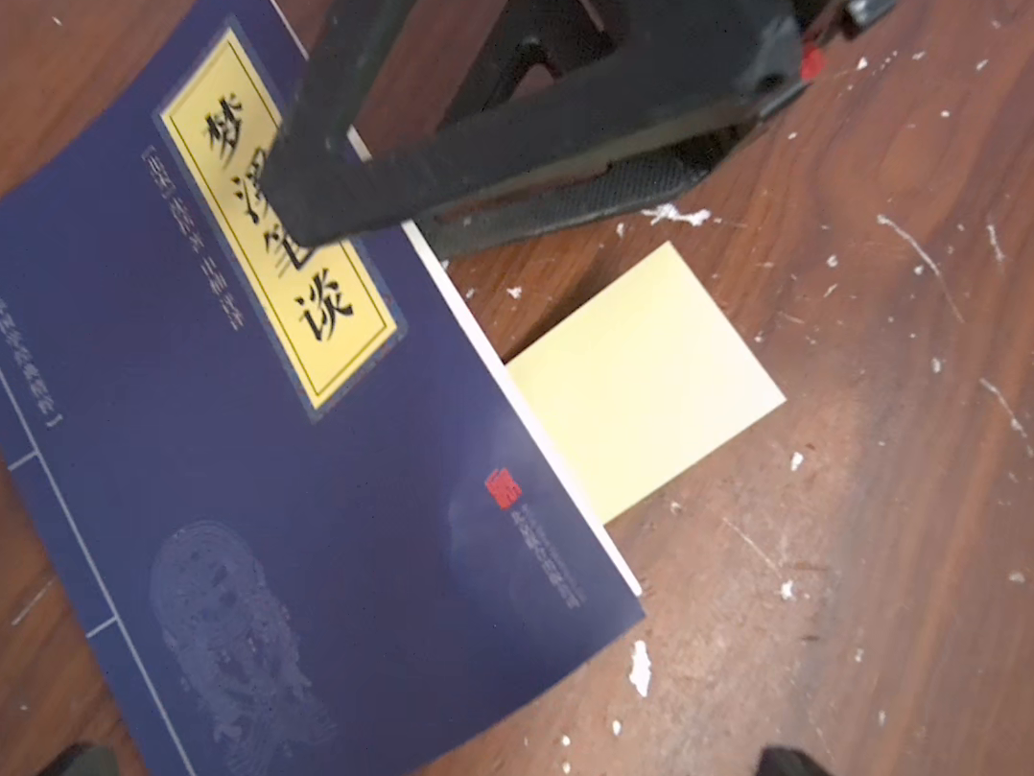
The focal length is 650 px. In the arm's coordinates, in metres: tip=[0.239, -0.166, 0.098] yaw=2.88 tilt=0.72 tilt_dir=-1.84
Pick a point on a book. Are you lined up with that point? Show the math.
Book: at (273, 468)
Where the gripper would land if lowered straight down: (436, 675)
Gap right in the image: about -0.041 m
Gap up in the image: about 0.044 m
Image right, in the arm's axes = (cos(yaw), sin(yaw)) = (cos(2.88), sin(2.88)) = (-0.966, 0.259)
Image up, in the arm's axes = (-sin(yaw), cos(yaw)) = (-0.259, -0.966)
Move = gap right * image right + gap up * image up = -0.041 * (-0.966, 0.259) + 0.044 * (-0.259, -0.966) = (0.028, -0.053) m
New position = tip + move = (0.239, -0.166) + (0.028, -0.053) = (0.267, -0.219) m
Length of the move = sqrt(0.028^2 + (-0.053)^2) = 0.060 m
Lined up (within 0.02 m)? 0.060 >= 0.02, so no
